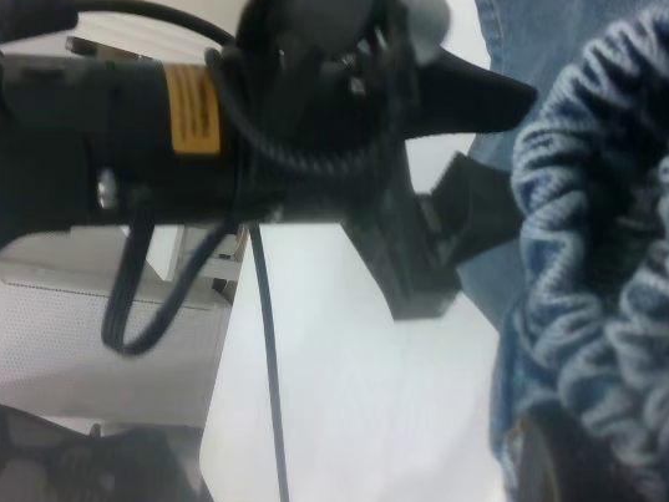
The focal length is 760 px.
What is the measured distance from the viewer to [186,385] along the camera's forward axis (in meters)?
2.849

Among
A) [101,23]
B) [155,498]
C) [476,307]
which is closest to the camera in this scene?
[476,307]

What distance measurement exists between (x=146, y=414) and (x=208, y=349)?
1.091 ft

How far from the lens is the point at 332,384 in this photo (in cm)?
63.0

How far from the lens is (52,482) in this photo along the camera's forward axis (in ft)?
7.849

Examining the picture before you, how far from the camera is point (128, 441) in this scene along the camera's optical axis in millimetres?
2467

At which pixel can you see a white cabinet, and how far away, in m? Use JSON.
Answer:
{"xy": [52, 339], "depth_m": 2.624}

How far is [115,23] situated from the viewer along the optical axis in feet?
2.696

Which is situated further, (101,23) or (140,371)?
(140,371)

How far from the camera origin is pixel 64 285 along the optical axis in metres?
2.646

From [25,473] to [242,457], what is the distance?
76.32 inches

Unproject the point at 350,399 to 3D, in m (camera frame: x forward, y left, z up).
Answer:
(0.600, -0.013, -0.117)

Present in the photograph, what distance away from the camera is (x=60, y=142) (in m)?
0.233

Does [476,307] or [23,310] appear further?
[23,310]

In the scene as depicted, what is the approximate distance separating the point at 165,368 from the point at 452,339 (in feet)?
8.007

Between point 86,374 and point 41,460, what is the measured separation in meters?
0.354

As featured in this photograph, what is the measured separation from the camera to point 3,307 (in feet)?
8.329

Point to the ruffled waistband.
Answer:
(626, 263)

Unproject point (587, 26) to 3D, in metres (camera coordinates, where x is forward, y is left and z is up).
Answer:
(0.371, -0.121, 0.107)
